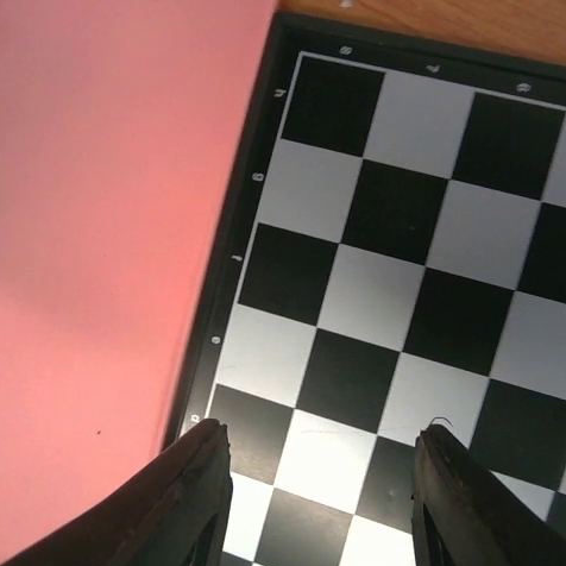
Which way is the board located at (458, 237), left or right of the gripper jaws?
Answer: right
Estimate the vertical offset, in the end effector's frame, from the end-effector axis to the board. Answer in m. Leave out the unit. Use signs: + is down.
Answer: -0.016
